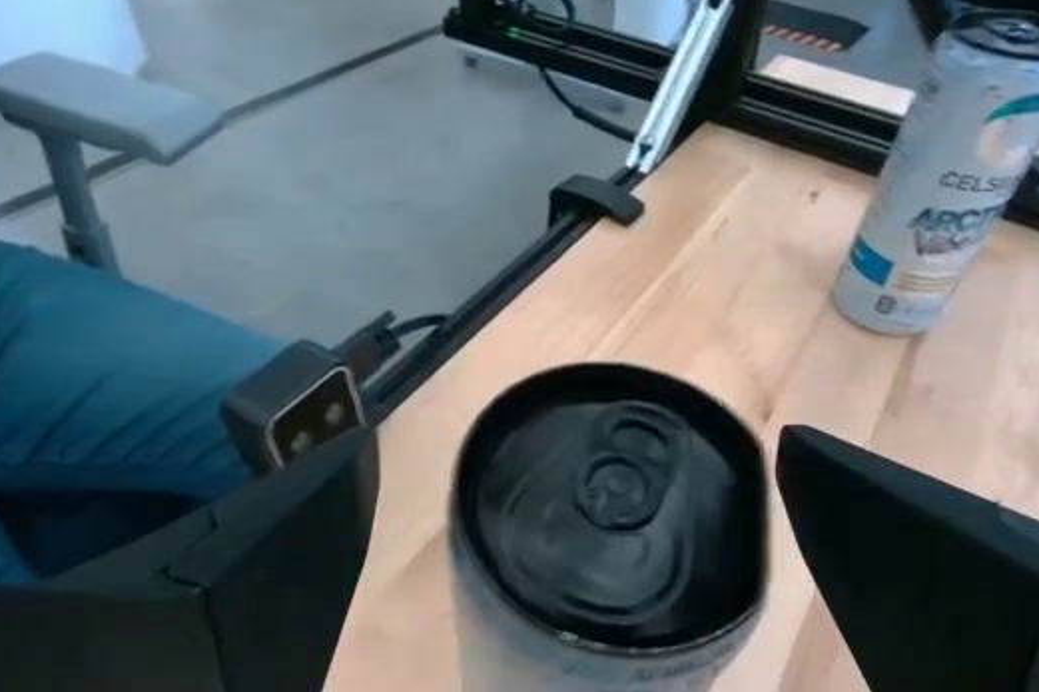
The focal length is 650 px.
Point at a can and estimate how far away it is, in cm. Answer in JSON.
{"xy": [1012, 64], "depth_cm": 25.5}
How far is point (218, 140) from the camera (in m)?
2.055
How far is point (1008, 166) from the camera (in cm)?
28.0
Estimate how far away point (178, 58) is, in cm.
244.2
